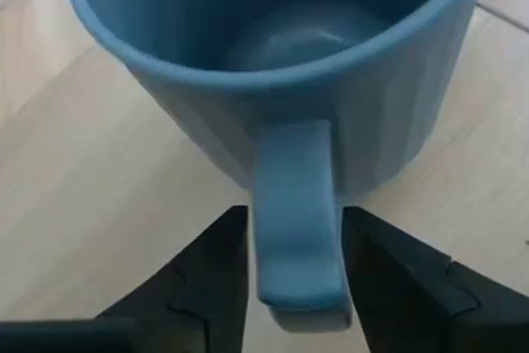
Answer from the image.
Q1. In the camera's picture, would you move the gripper up or down to point at the blue-grey mug?
A1. up

Q2. Tell me how much farther the gripper must advance to line up with the blue-grey mug. [centimeters] Roughly is fine. Digits only.
A2. 6

Q3. Current distance from fingertips to the handle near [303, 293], in centimeters? Roughly is fine. Digits only.
A3. 4

